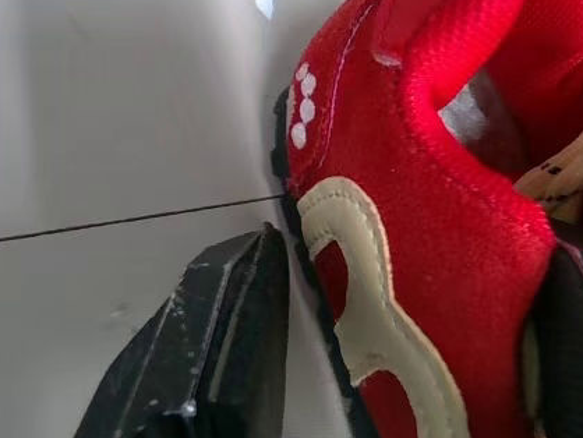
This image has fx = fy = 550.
Of point (283,32) and point (406,360), is the latter farther from the camera?
Answer: no
Who's closer to the camera, point (445,413) or point (247,187)?
Answer: point (445,413)
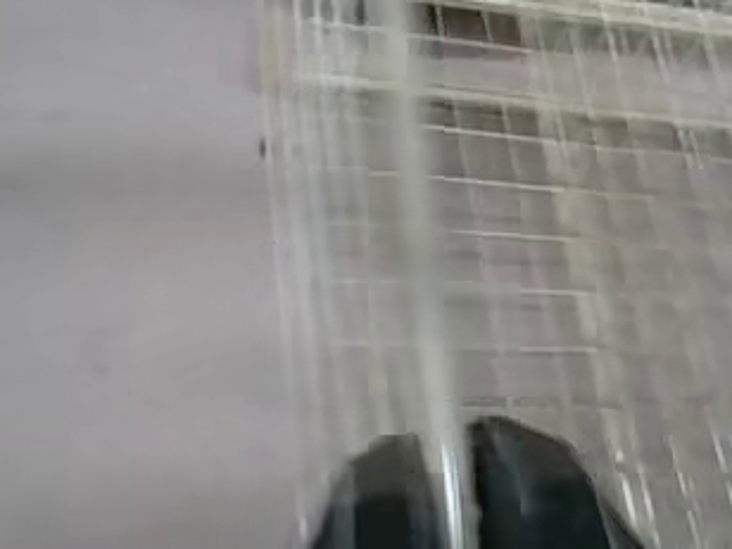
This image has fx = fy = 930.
Of point (34,329) and point (428,424), is the latter farther from the camera?
Answer: no
Who's closer to the camera, point (5,260) or point (245,5)?
Answer: point (5,260)
